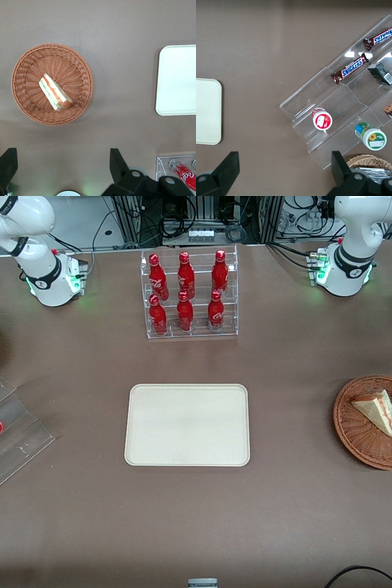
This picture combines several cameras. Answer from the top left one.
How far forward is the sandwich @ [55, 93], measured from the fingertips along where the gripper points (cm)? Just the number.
36.6
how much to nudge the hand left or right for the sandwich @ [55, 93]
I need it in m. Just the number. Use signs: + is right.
-0.056
